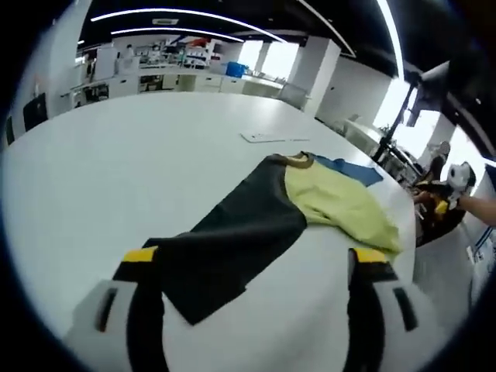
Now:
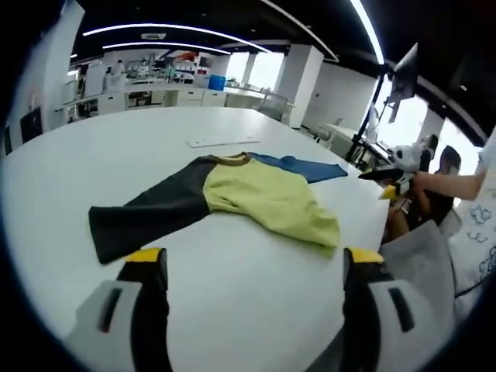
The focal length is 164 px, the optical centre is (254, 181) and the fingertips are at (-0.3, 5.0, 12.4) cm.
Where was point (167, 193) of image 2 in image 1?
[250, 204]
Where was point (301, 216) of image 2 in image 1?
[376, 225]
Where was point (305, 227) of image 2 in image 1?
[382, 235]
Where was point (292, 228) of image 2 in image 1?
[374, 237]
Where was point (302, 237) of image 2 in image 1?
[379, 244]
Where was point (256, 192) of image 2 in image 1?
[336, 201]
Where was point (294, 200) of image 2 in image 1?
[365, 208]
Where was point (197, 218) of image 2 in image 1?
[296, 237]
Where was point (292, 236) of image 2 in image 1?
[372, 245]
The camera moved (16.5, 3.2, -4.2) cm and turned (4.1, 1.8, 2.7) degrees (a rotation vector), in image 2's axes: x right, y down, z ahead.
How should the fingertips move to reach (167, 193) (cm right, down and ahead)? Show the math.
Match in image 1: (250, 204)
Lens distortion: too large to triangulate
Depth ≈ 29.0 cm
Right of the camera ≈ -17.2 cm
Down from the camera ≈ 2.4 cm
From the fingertips = (right, down, depth) − fingertips = (-17.2, 2.4, 29.0) − (-0.3, 5.0, 12.4) = (-16.9, -2.6, 16.6) cm
Between the fingers? no
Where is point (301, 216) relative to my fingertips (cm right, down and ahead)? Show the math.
Match in image 1: (376, 225)
Lens distortion: too large to triangulate
Depth ≈ 29.3 cm
Right of the camera ≈ 8.8 cm
Down from the camera ≈ 6.6 cm
From the fingertips = (right, down, depth) − fingertips = (8.8, 6.6, 29.3) − (-0.3, 5.0, 12.4) = (9.1, 1.6, 16.9) cm
Between the fingers? no
